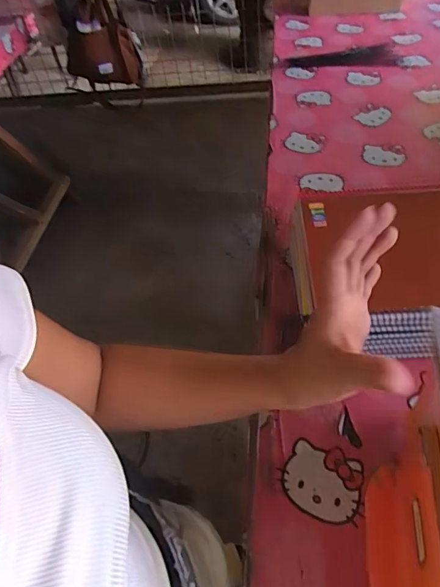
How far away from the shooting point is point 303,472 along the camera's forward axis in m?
0.471

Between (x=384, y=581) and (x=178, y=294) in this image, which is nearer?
(x=384, y=581)

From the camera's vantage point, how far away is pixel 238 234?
1.857 m

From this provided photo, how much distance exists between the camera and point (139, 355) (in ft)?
1.334

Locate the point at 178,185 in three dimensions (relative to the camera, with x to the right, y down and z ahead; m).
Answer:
(-0.175, -0.457, 1.858)

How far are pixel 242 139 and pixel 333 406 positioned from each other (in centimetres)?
135.5

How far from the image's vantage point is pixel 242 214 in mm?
1825

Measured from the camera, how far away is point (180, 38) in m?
2.497

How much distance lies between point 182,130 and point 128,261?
0.622 meters

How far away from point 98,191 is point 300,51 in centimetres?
110.8

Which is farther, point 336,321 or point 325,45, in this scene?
point 325,45

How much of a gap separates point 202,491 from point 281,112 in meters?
0.758

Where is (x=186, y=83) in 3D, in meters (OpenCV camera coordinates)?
(-0.132, -0.826, 1.717)

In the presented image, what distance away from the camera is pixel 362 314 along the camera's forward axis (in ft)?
1.086

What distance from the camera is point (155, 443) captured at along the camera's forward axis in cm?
52.0

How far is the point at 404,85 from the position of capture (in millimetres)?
971

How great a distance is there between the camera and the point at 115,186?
1899 mm

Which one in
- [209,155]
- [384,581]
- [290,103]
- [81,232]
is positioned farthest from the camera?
[81,232]

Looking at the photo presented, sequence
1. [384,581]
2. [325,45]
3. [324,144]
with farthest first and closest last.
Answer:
[325,45], [324,144], [384,581]

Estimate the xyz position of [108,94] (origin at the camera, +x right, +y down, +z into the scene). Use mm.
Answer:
(-433, -771, 1702)

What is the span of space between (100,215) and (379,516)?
1744 mm

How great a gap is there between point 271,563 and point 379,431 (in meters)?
0.174

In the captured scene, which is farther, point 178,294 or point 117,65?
point 178,294
